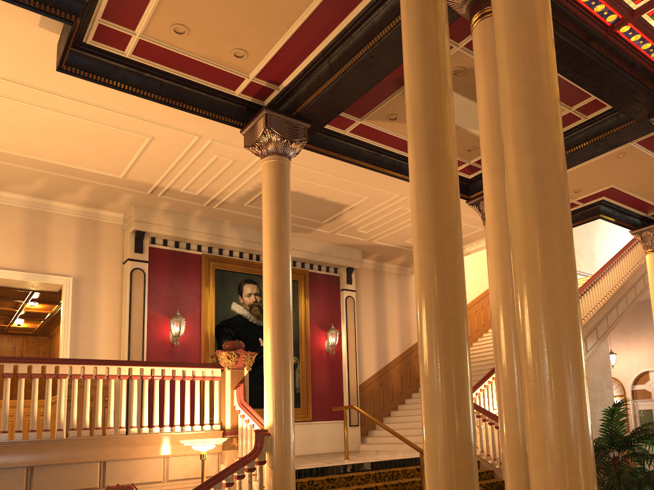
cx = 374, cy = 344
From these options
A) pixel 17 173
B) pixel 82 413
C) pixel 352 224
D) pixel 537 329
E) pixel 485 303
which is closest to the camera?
pixel 537 329

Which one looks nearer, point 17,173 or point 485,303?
point 17,173

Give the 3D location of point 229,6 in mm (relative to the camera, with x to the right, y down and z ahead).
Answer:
(-1433, -3322, 5456)

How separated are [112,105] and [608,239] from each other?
2018 centimetres

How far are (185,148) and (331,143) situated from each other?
2.25 m

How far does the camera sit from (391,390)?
14.2 meters

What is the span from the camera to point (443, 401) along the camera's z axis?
11.7ft

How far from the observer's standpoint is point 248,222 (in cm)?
1137

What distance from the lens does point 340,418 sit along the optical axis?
42.1ft

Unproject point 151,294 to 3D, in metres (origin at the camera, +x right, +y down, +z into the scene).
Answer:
(-4.17, -0.94, 10.54)

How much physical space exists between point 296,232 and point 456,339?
9030mm

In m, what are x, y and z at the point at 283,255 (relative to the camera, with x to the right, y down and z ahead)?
(-1.06, -1.06, 6.66)

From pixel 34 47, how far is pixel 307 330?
24.6 feet

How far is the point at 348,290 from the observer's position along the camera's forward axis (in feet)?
43.9

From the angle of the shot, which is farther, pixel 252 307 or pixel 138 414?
pixel 252 307

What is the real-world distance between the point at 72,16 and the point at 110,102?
2.02 m

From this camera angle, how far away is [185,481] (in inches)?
273

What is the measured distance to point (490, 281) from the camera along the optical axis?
439cm

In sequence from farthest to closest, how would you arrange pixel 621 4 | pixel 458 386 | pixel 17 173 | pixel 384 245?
pixel 384 245
pixel 17 173
pixel 621 4
pixel 458 386

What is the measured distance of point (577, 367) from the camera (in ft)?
9.75

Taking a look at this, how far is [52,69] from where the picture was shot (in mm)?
6409

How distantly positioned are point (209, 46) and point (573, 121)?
502 centimetres

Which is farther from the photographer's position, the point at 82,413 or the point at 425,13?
the point at 82,413
